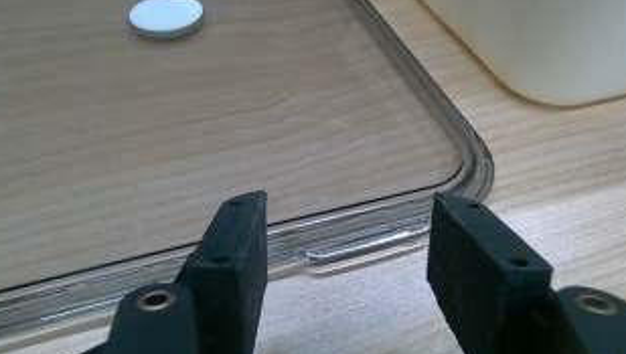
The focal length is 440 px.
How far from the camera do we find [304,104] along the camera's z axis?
0.604 ft

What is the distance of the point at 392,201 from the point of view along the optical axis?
0.150 metres

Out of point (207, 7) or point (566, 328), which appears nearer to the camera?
point (566, 328)

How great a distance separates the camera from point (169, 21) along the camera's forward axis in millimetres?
219

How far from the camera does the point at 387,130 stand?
17.5 cm

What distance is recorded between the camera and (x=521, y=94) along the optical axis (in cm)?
18.8

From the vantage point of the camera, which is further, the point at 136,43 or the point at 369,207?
the point at 136,43

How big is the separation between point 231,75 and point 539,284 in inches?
6.22

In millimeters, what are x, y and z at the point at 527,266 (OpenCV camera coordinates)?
(35, 14, 71)

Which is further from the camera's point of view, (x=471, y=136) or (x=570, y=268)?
(x=471, y=136)

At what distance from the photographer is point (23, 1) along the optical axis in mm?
234

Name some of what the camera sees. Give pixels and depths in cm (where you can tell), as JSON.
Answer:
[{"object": "small white disc", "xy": [165, 17], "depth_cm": 22.1}, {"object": "clear flat lid", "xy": [173, 142]}]

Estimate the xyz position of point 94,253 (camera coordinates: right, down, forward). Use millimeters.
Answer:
(-68, 24, 133)

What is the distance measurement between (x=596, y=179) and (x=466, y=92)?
0.204 feet

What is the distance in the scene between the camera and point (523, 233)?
0.145 metres

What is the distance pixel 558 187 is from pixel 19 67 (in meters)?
0.228

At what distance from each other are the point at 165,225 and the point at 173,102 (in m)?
0.063

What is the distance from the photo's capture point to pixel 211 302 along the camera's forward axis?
0.235ft
